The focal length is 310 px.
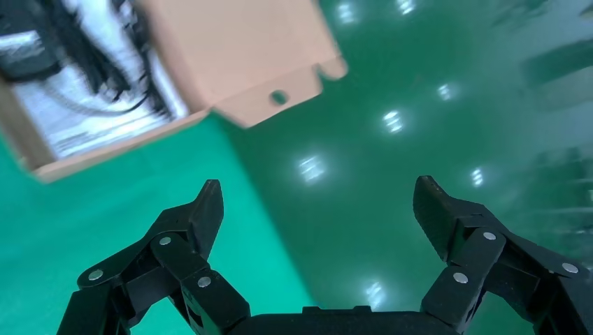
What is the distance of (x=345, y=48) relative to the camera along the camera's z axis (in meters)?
0.561

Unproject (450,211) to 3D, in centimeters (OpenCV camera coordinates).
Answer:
(5.8, 1.5, 11.6)

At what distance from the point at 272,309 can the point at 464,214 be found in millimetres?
388

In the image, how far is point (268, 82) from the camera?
44.5 centimetres

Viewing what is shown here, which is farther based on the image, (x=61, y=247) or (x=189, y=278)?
(x=61, y=247)

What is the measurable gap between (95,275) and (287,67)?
1.401 feet

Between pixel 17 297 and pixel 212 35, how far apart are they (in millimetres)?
361

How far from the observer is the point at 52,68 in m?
0.329

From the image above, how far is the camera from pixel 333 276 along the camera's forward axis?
50.3 centimetres

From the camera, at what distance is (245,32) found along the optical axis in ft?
1.414

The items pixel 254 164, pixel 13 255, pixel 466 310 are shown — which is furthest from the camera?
pixel 254 164

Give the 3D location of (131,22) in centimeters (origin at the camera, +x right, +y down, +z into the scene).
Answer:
(-19.8, -17.6, 35.8)

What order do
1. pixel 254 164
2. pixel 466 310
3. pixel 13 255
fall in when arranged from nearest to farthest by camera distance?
pixel 466 310 < pixel 13 255 < pixel 254 164

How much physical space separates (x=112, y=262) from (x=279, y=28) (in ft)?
1.473

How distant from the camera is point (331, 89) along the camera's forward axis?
21.42 inches

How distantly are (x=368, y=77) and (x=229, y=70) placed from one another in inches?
11.26

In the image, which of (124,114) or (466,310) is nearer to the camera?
(466,310)

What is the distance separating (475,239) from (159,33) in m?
0.408

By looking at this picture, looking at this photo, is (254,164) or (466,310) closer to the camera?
(466,310)

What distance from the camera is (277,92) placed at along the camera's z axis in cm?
45.2

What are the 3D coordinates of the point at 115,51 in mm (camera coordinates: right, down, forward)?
(-216, -141, 356)

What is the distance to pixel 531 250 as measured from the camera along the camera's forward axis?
0.313ft

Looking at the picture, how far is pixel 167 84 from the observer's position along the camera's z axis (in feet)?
1.302
